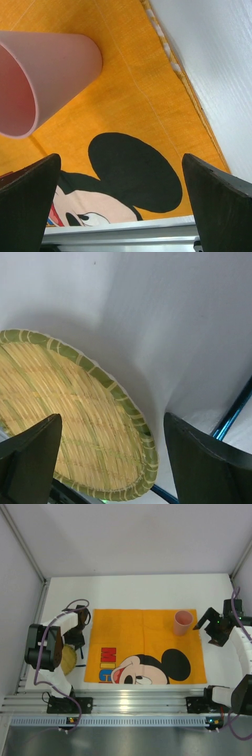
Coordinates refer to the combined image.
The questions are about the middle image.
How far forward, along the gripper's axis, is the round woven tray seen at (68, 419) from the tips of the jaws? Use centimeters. 1.6 centimeters.
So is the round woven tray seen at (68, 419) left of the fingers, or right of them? Looks like left.
